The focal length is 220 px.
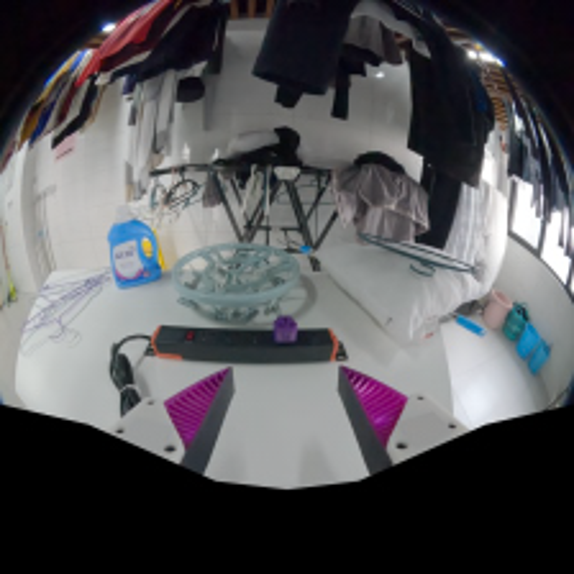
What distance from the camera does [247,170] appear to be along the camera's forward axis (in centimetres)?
97.9

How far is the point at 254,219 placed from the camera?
1.575 metres

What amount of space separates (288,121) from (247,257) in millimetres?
1253

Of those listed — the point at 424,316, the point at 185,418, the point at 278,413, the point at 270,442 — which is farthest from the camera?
the point at 424,316

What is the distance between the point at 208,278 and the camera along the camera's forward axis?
53.8 cm

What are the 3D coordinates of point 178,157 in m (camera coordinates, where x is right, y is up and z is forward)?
(-0.784, 0.923, 1.270)

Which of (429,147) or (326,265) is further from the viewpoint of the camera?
(429,147)

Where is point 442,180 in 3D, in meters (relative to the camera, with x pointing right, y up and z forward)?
(0.950, 0.648, 1.008)

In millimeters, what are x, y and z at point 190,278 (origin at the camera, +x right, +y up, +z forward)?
(-276, 23, 601)

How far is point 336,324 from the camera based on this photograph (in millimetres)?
489

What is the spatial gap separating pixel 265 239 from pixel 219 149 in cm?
74.3

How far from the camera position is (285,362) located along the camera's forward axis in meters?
0.380

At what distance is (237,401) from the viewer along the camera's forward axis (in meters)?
0.300

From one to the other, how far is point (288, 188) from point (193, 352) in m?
0.957

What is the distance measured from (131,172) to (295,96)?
0.857 meters

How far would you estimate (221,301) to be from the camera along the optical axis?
1.368ft

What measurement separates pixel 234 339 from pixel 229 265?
294mm

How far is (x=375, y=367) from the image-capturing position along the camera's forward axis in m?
0.379

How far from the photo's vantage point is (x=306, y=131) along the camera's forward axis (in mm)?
1328

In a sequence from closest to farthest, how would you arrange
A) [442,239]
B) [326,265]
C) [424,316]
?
[424,316] < [326,265] < [442,239]

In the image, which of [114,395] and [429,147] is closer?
[114,395]

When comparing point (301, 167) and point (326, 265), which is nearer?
point (326, 265)

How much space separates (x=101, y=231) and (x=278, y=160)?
164.8 centimetres
